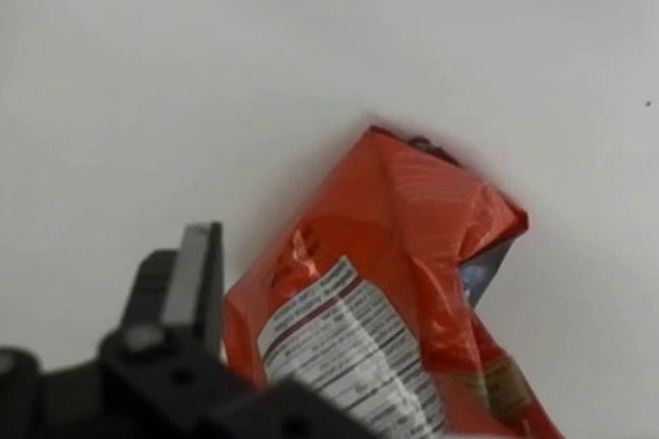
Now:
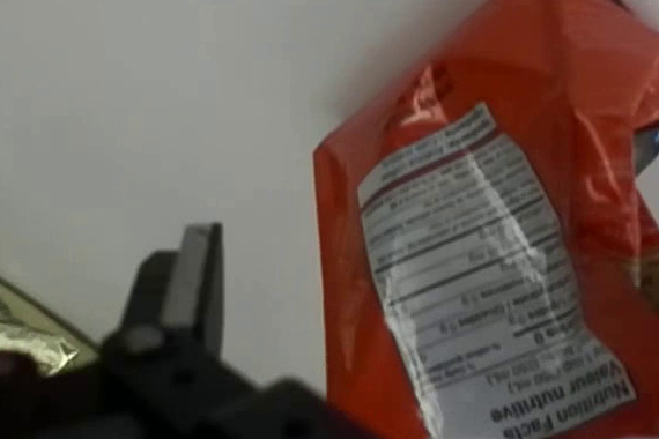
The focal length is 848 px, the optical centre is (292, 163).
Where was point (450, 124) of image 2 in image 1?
[322, 276]
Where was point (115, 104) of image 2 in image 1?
[35, 288]
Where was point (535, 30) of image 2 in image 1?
[376, 190]
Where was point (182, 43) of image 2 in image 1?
[88, 228]
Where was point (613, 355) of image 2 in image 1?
out of view
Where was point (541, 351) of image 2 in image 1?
out of view
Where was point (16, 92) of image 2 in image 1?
out of view
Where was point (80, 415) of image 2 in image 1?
on the gripper
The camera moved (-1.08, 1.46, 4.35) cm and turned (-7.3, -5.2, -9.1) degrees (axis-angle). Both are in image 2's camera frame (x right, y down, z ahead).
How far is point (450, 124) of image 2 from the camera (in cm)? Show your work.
Same point in image 1: (322, 276)
Lens distortion: small
Corrected for the turn = (322, 276) rotated by (7.3, 5.2, 9.1) degrees = (389, 177)
Shift in x = 389 - 450 = -61 px
Pixels from centre = 389 - 292 = 97 px
Depth = (focal length × move right - pixels from centre × move ahead) / shift = (848 × (-1.08) - 97 × 4.35) / (-61) = (-915.84 - 421.95) / (-61) = -1337.79 / (-61) = 21.9 cm
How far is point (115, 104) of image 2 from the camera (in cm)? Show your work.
Same point in image 1: (35, 288)
Lens distortion: small
Corrected for the turn = (35, 288) rotated by (7.3, 5.2, 9.1) degrees = (111, 143)
Shift in y = 143 - 104 = 39 px
Pixels from centre = 143 - 163 = -20 px
Depth = (focal length × move down - pixels from centre × move ahead) / shift = (848 × 1.46 - (-20) × 4.35) / 39 = (1238.08 - (-87)) / 39 = 1325.08 / 39 = 34.0 cm
